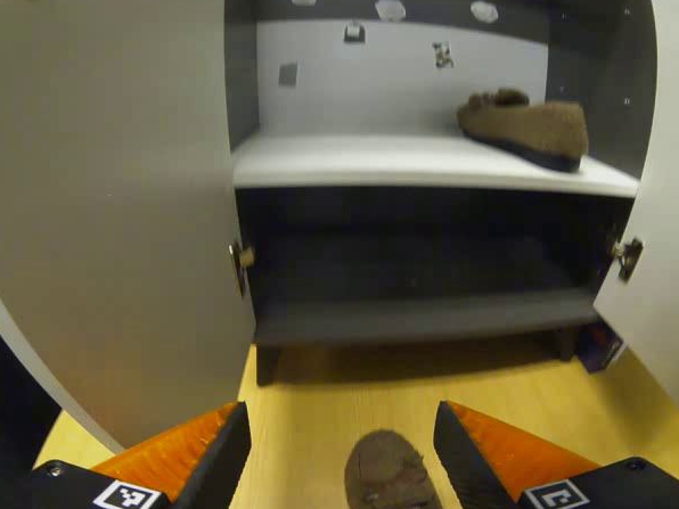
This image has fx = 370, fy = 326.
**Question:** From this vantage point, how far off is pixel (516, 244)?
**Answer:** 21.1in

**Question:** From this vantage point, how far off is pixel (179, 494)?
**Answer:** 2.8in

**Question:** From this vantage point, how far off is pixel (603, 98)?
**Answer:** 13.9in

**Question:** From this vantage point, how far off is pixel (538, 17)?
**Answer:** 16.7in

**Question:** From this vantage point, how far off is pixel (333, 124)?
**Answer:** 21.0in

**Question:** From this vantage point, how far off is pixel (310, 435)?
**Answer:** 15.1in

